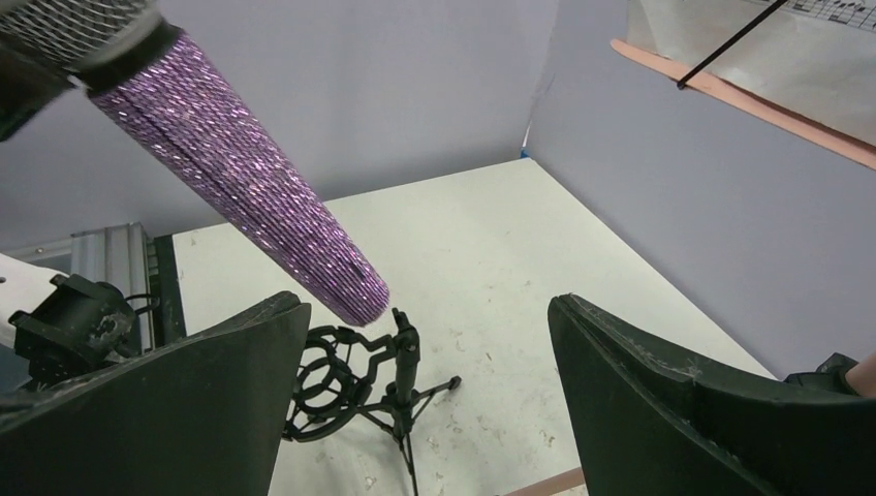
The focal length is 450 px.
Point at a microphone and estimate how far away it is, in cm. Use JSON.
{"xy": [159, 90], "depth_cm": 15.2}
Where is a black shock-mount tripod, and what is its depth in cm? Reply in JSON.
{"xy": [330, 415], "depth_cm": 36.6}
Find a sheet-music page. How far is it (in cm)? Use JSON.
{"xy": [801, 61], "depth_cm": 18.7}
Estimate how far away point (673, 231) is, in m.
0.713
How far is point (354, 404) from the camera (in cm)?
34.8
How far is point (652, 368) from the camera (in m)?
0.084
